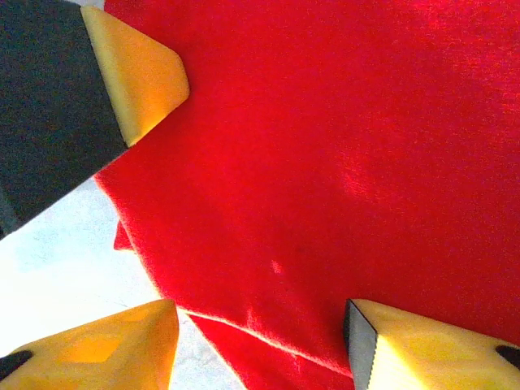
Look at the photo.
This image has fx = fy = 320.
Homework: given the wrist camera view, must the robot's hand move up or down to point directly at the red cloth at pixel (341, 146)? up
how far sideways is the red cloth at pixel (341, 146) from the tool tip
I need it in centimetres. Just the number. Use signs: + is left. -2
With 5 cm more along my pointing direction, would I still be short of the red cloth at pixel (341, 146)? True or false? False
